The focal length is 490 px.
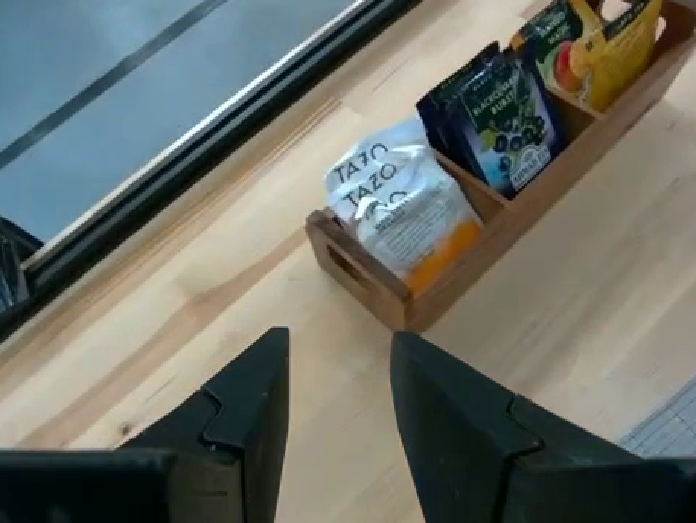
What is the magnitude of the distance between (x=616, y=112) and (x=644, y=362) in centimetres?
13.9

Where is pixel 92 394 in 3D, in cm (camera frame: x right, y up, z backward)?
(-16.2, -8.4, -29.7)

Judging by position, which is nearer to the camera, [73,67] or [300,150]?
[300,150]

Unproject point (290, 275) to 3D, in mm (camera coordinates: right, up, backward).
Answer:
(-38, -9, -319)

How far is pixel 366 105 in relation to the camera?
374mm

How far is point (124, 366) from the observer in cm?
30.3

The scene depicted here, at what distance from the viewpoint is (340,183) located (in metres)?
0.263

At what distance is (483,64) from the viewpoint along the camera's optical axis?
0.278 meters

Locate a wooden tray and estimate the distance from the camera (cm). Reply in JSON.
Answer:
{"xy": [424, 296], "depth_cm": 25.9}

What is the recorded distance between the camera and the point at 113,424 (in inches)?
11.32

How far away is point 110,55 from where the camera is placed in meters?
1.744

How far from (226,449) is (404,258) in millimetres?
210

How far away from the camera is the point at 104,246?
337mm

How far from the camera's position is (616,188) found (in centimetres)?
32.2

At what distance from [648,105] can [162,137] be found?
1.479 meters

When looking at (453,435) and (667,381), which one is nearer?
(453,435)

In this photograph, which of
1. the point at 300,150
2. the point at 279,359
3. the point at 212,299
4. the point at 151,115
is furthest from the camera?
the point at 151,115

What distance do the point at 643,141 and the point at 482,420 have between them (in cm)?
33.2
